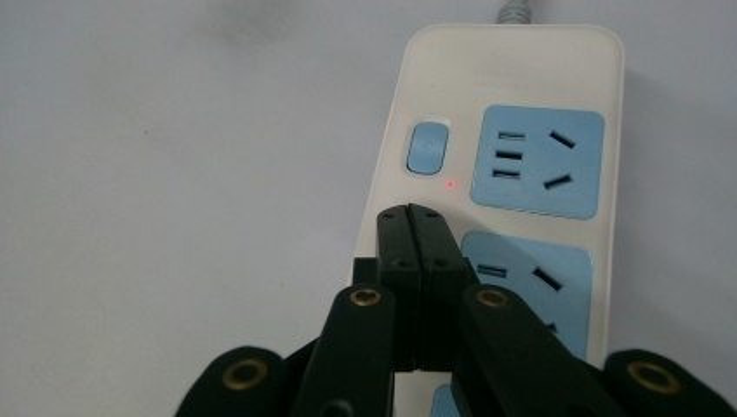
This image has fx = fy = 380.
please estimate depth for the small red light seen at <451, 183>
Tell me briefly.
Estimated at 114 mm.
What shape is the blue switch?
Rounded rectangle
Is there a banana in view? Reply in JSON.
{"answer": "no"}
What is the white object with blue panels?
It is a power strip.
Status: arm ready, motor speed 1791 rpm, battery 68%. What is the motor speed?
1791 rpm
Measure the straight-line distance from the blue sockets seen at <536, 160> to the small red light seen at <451, 183>. Tell me briefly.
25 mm
